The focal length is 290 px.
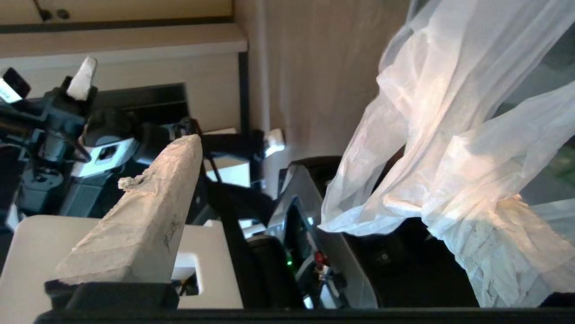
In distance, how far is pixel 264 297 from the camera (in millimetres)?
462

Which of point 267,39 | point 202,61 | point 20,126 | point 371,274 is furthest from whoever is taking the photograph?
point 202,61

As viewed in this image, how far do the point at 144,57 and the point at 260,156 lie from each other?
35.18 inches

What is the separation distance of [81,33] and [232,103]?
955mm

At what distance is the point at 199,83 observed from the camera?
190.0 centimetres

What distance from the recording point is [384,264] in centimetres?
38.3

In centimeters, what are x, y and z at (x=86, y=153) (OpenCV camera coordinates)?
(-37.7, -1.6, 53.5)

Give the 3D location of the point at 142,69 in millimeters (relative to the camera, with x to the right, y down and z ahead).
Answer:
(-871, -545, 1716)

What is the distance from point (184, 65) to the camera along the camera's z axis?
1789mm

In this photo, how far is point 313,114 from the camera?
1070mm

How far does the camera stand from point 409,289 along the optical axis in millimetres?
368

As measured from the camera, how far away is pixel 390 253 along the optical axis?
39.5 cm

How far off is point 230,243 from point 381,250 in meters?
0.235

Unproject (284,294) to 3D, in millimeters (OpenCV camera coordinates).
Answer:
(-8, 230, 504)

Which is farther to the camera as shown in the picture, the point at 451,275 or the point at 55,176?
the point at 55,176

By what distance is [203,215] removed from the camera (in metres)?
0.510

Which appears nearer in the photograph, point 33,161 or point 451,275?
point 451,275

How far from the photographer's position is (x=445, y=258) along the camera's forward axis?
41.3 cm

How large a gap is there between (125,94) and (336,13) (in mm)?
1502

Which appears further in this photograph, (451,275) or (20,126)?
(20,126)

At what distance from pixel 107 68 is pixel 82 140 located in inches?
54.27

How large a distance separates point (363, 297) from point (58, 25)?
7.209ft

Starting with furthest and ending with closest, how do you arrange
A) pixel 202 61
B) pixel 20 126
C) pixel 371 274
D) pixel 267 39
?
pixel 202 61
pixel 267 39
pixel 20 126
pixel 371 274
